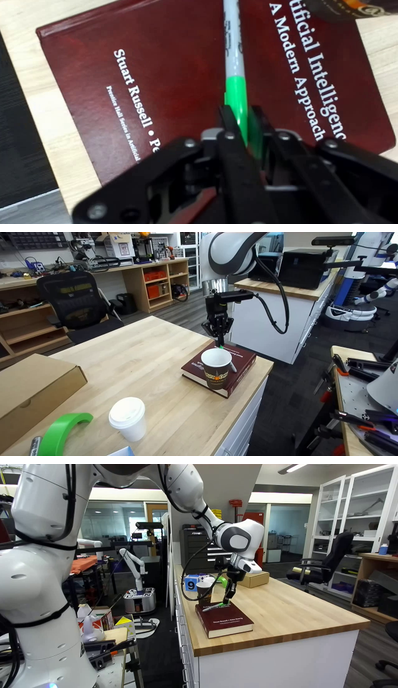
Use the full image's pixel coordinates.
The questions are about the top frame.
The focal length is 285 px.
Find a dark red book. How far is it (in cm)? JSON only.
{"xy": [172, 60], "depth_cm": 22.3}
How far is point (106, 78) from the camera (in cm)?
21.9
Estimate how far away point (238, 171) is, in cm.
9.6
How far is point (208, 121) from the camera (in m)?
0.229
